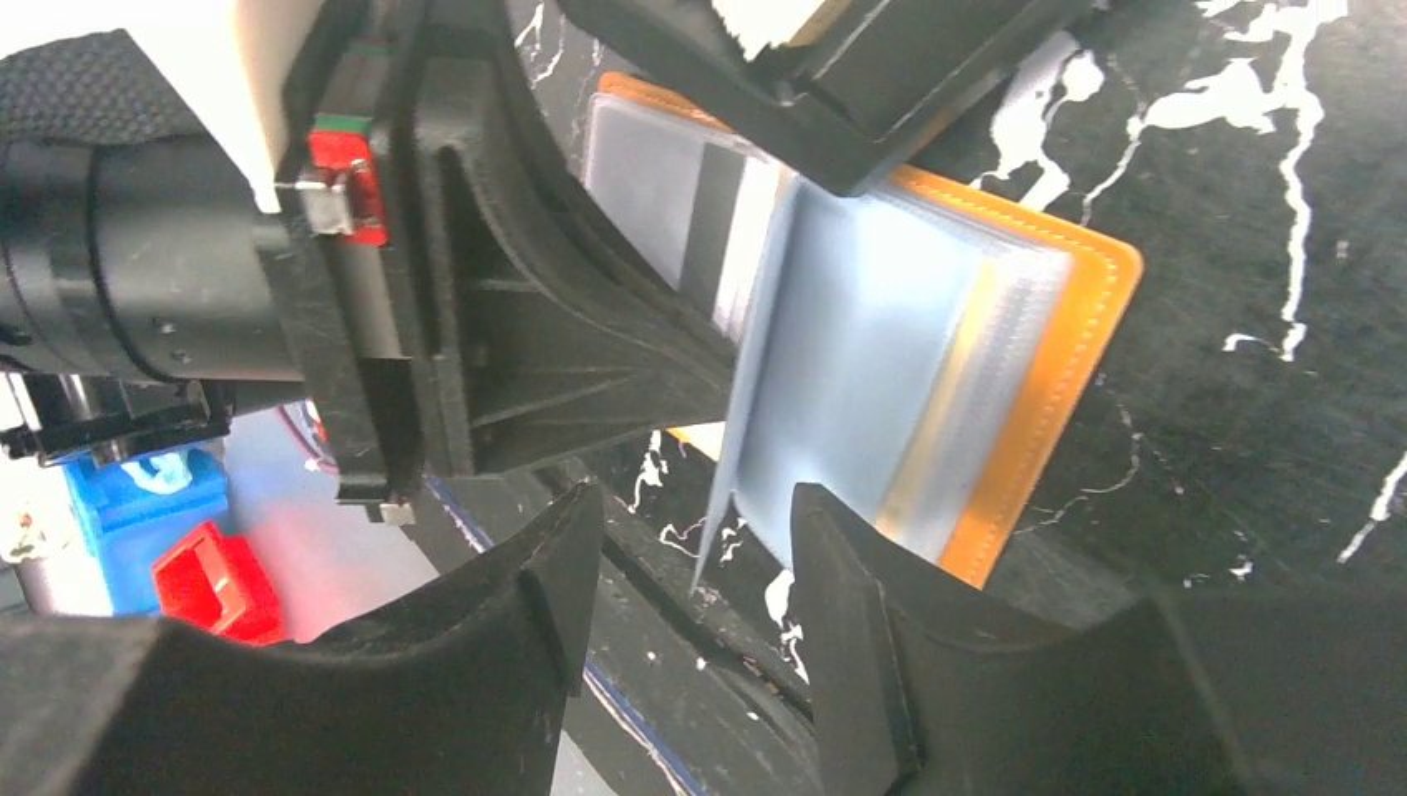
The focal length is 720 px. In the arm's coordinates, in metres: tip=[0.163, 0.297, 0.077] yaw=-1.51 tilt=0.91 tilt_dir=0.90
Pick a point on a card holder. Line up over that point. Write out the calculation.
Card holder: at (921, 322)
Going straight down, the gripper lands at: (828, 436)
Gap right in the picture ≈ 0.024 m
Gap up in the picture ≈ 0.033 m
Picture right, in the arm's axes = (cos(yaw), sin(yaw)) = (cos(-1.51), sin(-1.51)) = (0.061, -0.998)
Picture up, in the arm's axes = (-sin(yaw), cos(yaw)) = (0.998, 0.061)
Move = gap right × picture right + gap up × picture up = 0.024 × (0.061, -0.998) + 0.033 × (0.998, 0.061) = (0.034, -0.022) m
Target = tip + move = (0.163, 0.297) + (0.034, -0.022) = (0.197, 0.275) m
Distance to move = √(0.034² + (-0.022)²) = 0.040 m
Lined up already (within 0.02 m)? 0.040 ≥ 0.02, so no
